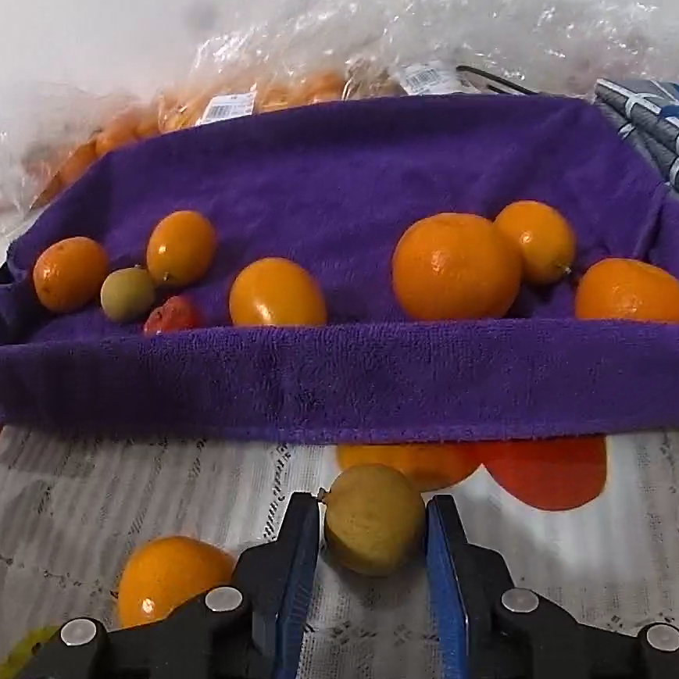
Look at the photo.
If this photo were flipped top-to-bottom, would the small red fruit at (172, 315) be to the right or left of the yellow-green fruit at (375, 530)? left
Would the small red fruit at (172, 315) need a longer hook than the yellow-green fruit at (375, 530) to pull it in to the camera? yes
A helper must lay a rope straight from the camera to one object. Which requires the longest rope, the small green-yellow fruit at (126, 294) or the loose orange at (169, 579)? the small green-yellow fruit
If the loose orange at (169, 579) and the yellow-green fruit at (375, 530) were swept leftward together in the camera's view, which of the loose orange at (169, 579) or the yellow-green fruit at (375, 530) would be at the back, liable to be bumped from behind? the yellow-green fruit
If the loose orange at (169, 579) and the small red fruit at (172, 315) were lined up directly in front of the lens without changing how far each is from it, which would stay fully visible, the loose orange at (169, 579) or the small red fruit at (172, 315)? the loose orange
